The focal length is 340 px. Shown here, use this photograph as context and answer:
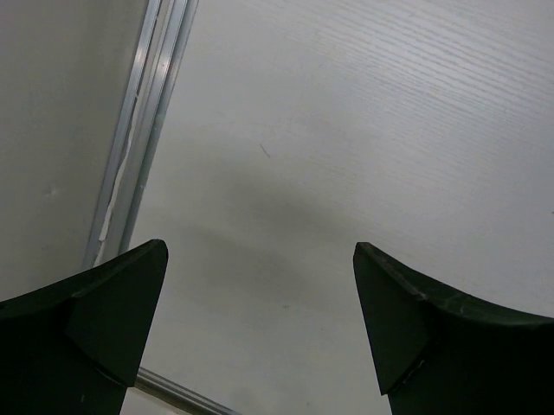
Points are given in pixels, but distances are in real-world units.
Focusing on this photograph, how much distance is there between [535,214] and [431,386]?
0.238m

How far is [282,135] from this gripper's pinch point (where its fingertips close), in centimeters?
14.0

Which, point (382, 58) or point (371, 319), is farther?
point (382, 58)

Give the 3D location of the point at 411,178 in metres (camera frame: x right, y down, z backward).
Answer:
(0.107, -0.025, -0.258)

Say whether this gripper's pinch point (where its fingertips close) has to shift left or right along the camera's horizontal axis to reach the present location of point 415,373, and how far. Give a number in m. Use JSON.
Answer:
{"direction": "right", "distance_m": 0.042}

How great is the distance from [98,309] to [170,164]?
208mm

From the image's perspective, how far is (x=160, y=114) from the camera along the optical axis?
283mm

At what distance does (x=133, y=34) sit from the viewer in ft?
0.922

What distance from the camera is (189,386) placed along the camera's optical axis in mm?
344

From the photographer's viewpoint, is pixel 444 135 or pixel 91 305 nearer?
pixel 91 305

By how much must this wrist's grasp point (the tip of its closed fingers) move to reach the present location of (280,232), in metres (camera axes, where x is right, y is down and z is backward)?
(0.013, 0.001, -0.136)

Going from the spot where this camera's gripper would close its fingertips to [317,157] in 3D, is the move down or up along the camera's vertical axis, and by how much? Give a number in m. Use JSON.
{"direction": "up", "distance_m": 0.058}

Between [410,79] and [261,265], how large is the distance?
18.6 cm

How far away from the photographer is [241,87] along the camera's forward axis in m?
0.263

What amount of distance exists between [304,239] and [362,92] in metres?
0.123

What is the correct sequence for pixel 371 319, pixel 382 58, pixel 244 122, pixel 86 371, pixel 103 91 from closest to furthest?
pixel 86 371
pixel 371 319
pixel 382 58
pixel 244 122
pixel 103 91

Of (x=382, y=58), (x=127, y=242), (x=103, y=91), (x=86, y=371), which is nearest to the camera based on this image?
(x=86, y=371)

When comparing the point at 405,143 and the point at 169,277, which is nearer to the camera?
the point at 405,143

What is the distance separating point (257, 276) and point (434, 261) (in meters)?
0.147

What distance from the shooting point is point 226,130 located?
0.273m

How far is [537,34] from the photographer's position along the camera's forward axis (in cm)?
22.2

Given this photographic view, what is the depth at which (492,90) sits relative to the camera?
9.21 inches

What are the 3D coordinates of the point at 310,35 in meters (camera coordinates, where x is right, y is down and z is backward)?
(0.029, -0.127, -0.245)

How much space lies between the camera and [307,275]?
0.291 metres

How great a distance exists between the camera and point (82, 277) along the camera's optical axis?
9.9 centimetres

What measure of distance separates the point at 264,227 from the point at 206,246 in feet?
0.184

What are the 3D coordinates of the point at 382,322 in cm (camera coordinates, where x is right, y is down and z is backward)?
(3.7, 3.7, -11.2)
